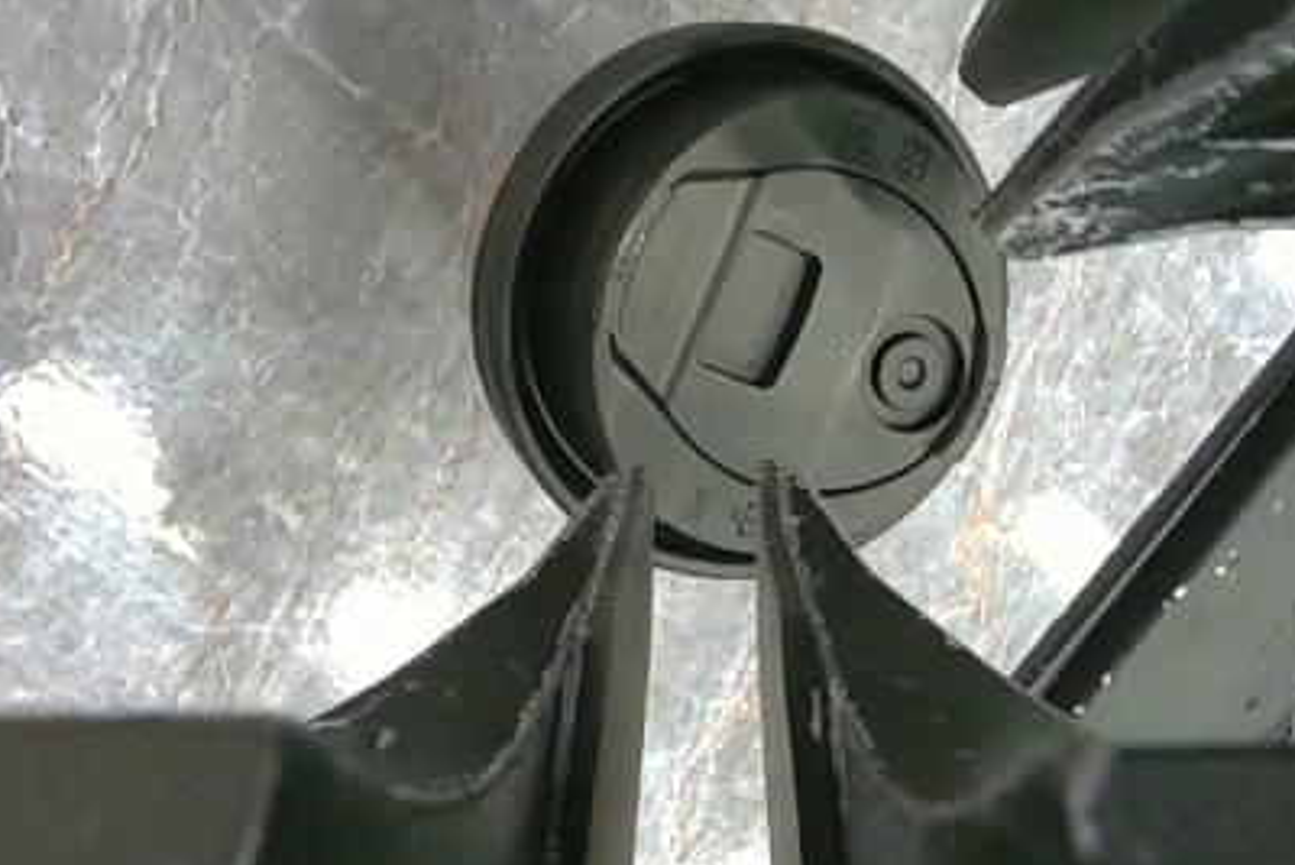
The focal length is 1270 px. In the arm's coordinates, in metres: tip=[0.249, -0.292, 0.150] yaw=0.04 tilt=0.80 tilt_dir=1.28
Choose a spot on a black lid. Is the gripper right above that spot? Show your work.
Black lid: pixel (736, 270)
Where the gripper would land: (628, 440)
Gap right in the picture: about 0.016 m
Gap up in the picture: about 0.023 m
Picture right, in the arm's axes = (cos(yaw), sin(yaw)) = (cos(0.04), sin(0.04)) = (0.999, 0.040)
Picture up, in the arm's axes = (-sin(yaw), cos(yaw)) = (-0.040, 0.999)
Move = gap right * picture right + gap up * picture up = 0.016 * (0.999, 0.040) + 0.023 * (-0.040, 0.999) = (0.015, 0.024) m
Target = tip + move = (0.249, -0.292) + (0.015, 0.024) = (0.264, -0.268) m
Distance to move = sqrt(0.015^2 + 0.024^2) = 0.028 m
Lined up (within 0.02 m)? 0.028 >= 0.02, so no
